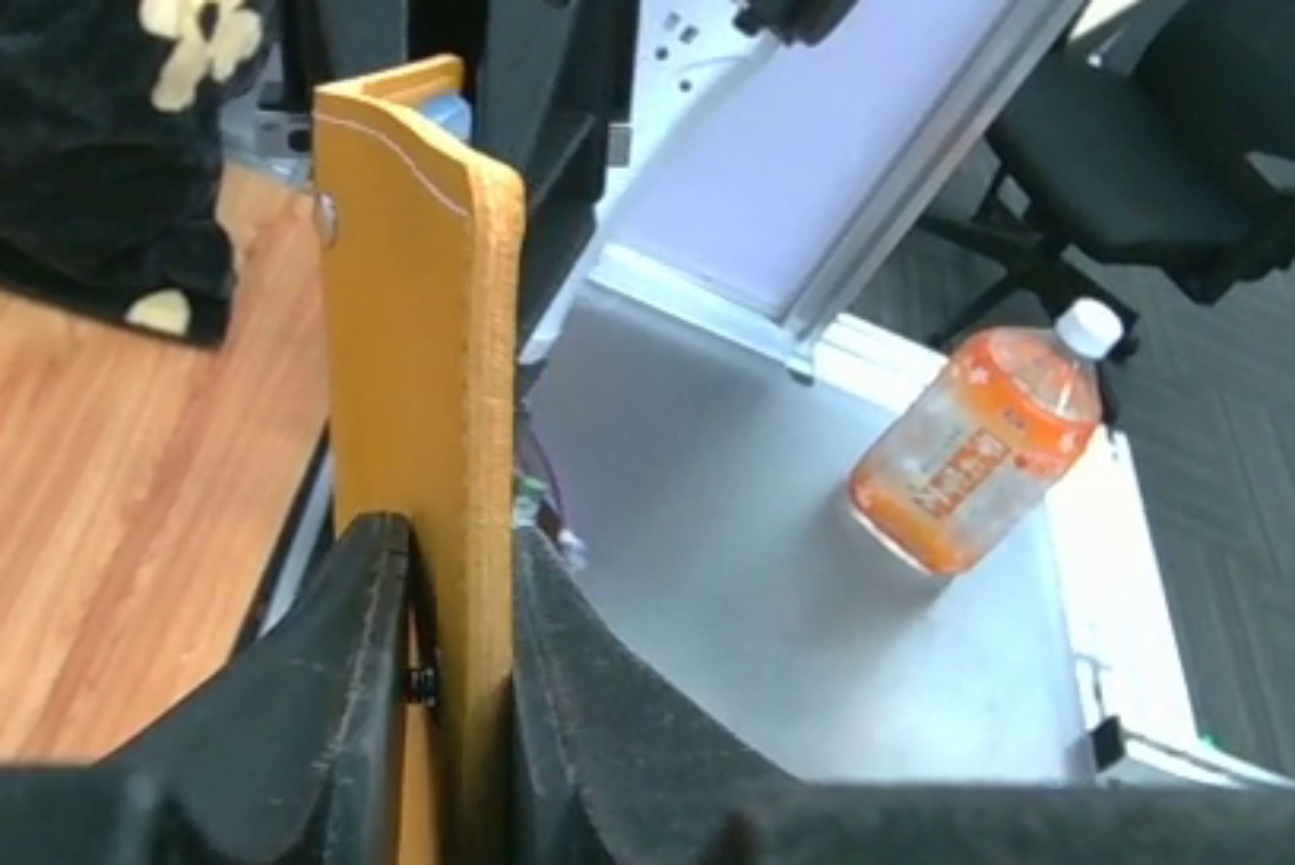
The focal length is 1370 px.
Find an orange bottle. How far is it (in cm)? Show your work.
Location: (983, 445)
Endpoints: (882, 541), (1110, 312)
Size in pixels = sqrt((1110 - 882)**2 + (541 - 312)**2) = 323 px
Real size ~ 20.3 cm
Depth = focal length * real size / size in pixels = 1370 * 20.3 / 323 = 86.1 cm
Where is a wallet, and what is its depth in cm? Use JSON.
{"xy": [416, 296], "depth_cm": 12.2}
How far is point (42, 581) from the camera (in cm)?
66.2
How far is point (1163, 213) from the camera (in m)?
2.270
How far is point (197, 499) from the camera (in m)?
0.728
